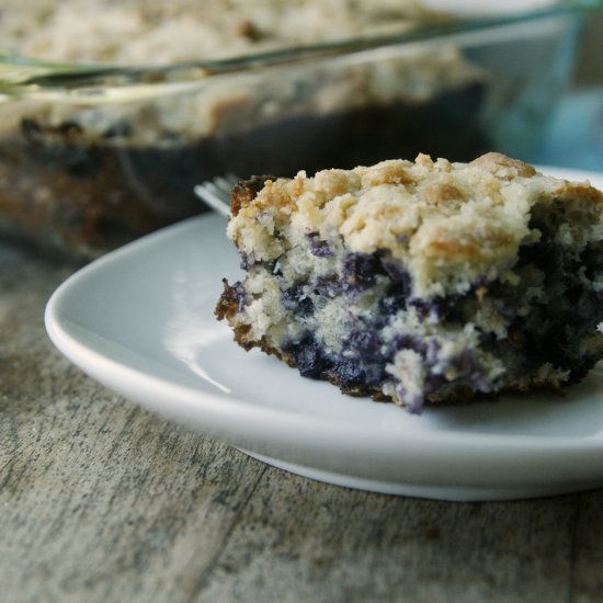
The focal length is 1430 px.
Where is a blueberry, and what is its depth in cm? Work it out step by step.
Location: (309, 357)
Opposite edges: (289, 342), (326, 373)
Size in the image = √((326 − 289)² + (373 − 342)²) = 48 px
Real size ≈ 1.0 cm
Depth = focal length × real size / size in the image = 1430 × 1.0 / 48 = 29.8 cm
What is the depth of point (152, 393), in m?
0.273
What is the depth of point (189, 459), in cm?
29.5
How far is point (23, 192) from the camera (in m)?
0.395
